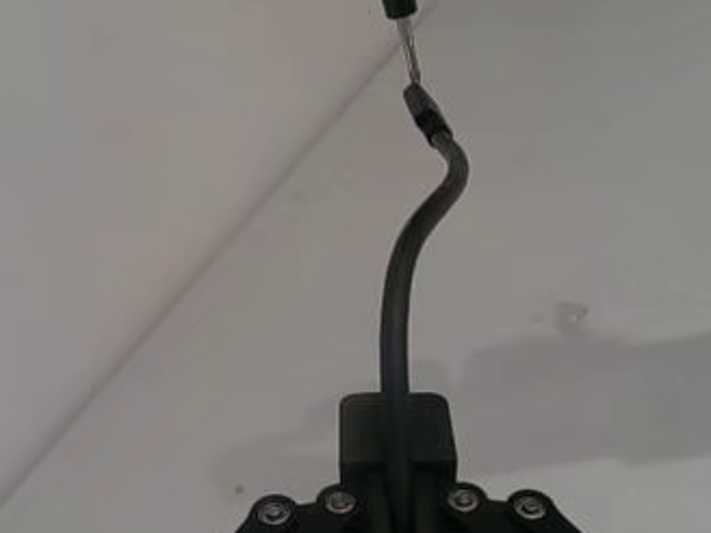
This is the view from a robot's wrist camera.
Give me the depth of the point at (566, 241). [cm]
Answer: ~45.4 cm.
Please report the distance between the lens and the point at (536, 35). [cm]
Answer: ~67.6 cm.
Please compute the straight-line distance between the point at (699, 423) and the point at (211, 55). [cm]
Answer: ~45.1 cm.
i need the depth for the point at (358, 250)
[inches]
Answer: ~21.5 in.
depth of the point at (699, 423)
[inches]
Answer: ~12.7 in.
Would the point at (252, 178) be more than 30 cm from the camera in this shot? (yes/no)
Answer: Yes.
